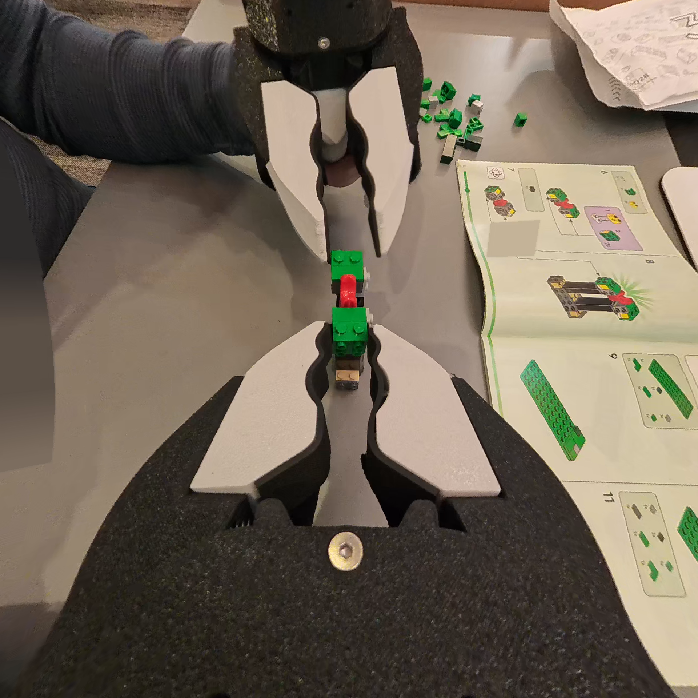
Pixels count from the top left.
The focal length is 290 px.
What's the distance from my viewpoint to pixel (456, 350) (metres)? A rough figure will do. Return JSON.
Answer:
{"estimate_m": 0.22}
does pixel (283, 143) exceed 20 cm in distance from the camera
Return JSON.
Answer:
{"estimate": false}
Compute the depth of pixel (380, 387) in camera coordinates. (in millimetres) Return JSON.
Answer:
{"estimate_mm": 92}
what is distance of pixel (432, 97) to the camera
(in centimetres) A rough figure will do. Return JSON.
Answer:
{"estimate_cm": 32}
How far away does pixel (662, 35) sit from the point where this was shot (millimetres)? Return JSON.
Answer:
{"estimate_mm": 291}
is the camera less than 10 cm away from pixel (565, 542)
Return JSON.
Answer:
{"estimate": true}
